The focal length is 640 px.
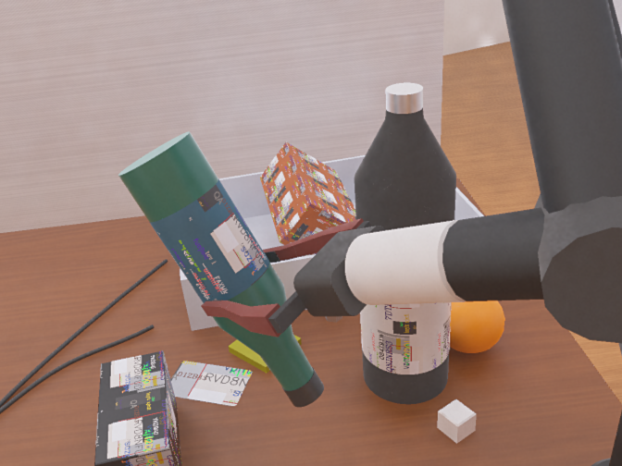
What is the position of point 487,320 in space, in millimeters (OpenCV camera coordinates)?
(181, 90, 665)

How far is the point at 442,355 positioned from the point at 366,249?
0.306 m

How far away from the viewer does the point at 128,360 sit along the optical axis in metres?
0.620

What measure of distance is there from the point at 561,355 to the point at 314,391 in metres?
0.318

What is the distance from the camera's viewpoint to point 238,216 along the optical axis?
18.38 inches

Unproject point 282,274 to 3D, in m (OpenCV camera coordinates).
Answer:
(-0.034, 0.049, 0.756)

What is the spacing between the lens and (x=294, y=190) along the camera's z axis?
81.4cm

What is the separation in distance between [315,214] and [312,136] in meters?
0.413

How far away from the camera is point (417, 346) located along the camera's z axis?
0.606 meters

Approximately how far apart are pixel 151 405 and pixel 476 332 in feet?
1.089

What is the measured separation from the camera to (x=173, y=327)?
2.549 ft

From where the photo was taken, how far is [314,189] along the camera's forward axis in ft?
2.668

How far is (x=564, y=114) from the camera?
27.5 centimetres

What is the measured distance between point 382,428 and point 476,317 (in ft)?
0.492

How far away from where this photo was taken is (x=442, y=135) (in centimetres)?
284.1

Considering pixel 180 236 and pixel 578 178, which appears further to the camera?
pixel 180 236

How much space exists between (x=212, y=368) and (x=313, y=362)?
0.113m

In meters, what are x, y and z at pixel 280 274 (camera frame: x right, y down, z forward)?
(-0.036, 0.049, 0.756)

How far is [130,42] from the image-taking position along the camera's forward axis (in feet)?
3.412
